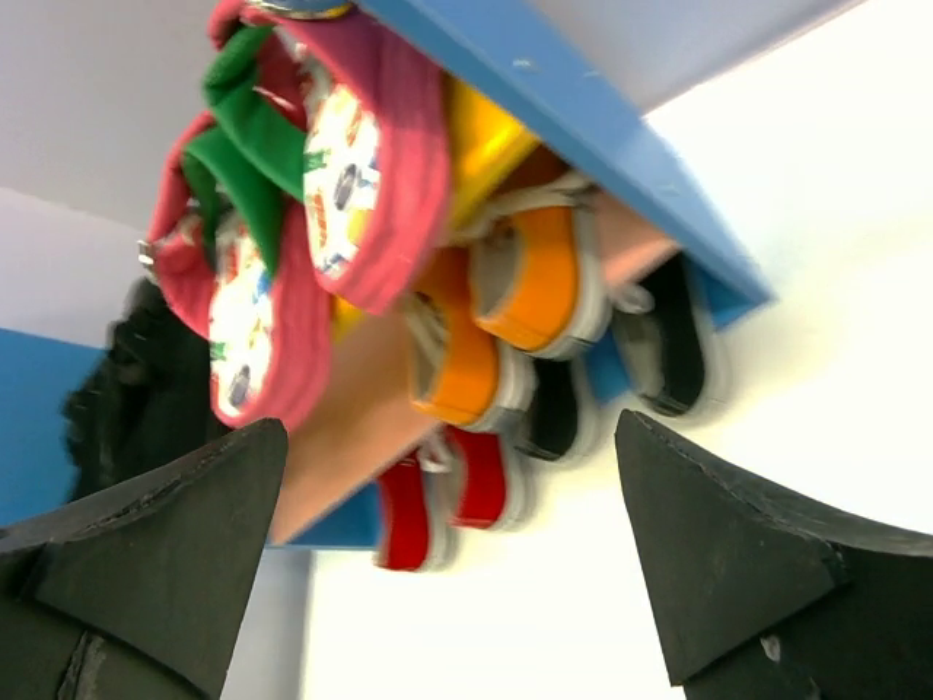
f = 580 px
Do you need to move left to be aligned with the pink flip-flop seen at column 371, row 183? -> Yep
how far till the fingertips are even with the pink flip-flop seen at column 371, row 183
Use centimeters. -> That'd be 13.0 cm.
